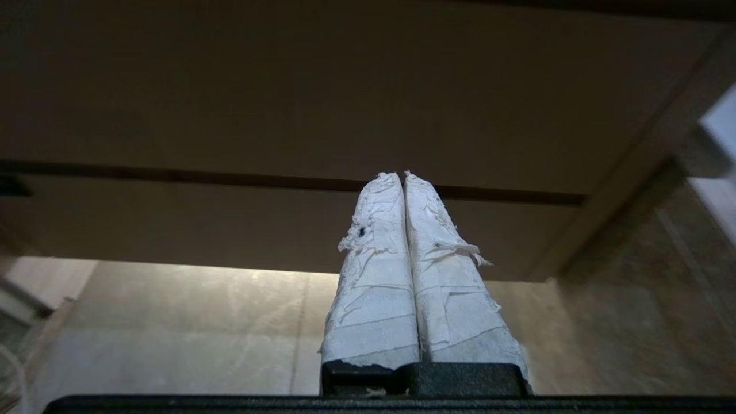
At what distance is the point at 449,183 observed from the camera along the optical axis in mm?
550

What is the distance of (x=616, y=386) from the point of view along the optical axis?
0.575 meters

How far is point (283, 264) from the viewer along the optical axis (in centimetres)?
74.0

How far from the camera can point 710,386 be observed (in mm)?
430

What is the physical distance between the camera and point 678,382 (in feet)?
1.547

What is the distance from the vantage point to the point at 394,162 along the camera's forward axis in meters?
0.516

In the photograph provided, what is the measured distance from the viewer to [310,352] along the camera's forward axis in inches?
33.03
